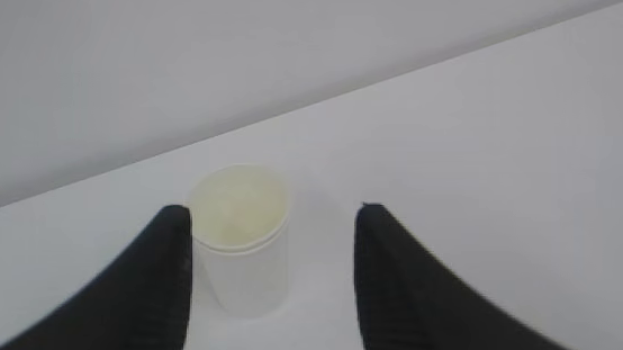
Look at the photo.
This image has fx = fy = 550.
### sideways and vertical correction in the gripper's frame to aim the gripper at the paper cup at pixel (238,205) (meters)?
left: 0.020 m, down: 0.133 m

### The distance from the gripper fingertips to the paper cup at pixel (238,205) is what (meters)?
roughly 0.266 m

